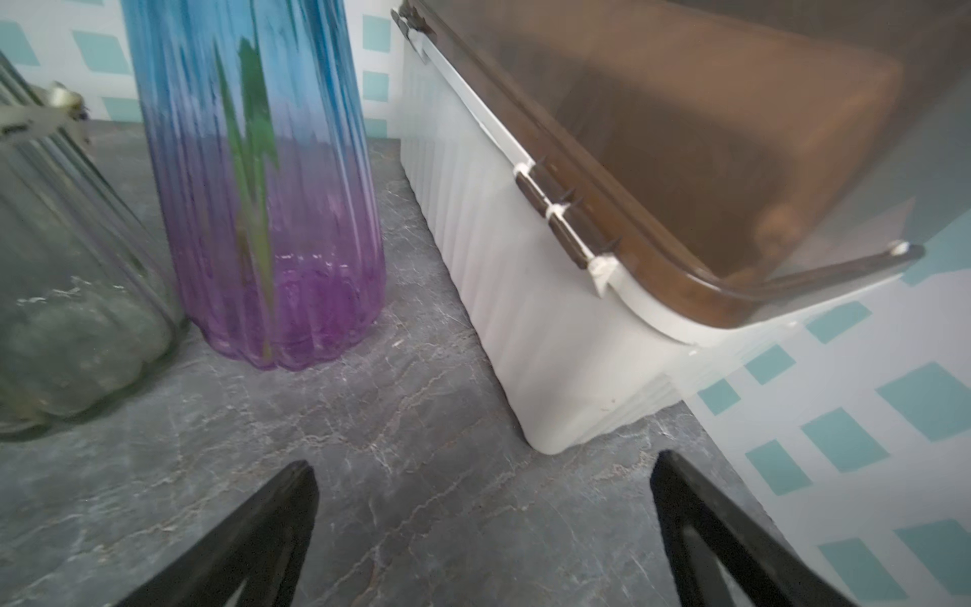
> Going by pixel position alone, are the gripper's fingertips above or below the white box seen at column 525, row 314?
below
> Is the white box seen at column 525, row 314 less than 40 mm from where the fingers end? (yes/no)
no
